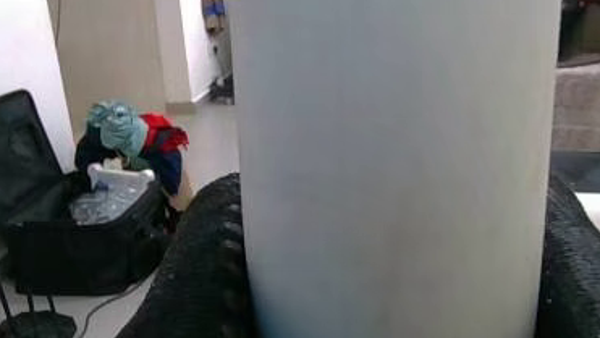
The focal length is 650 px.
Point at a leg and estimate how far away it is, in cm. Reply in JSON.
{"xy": [393, 131], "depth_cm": 5.8}
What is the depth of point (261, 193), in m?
0.065
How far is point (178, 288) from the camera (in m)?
0.069
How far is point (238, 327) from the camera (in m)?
0.068
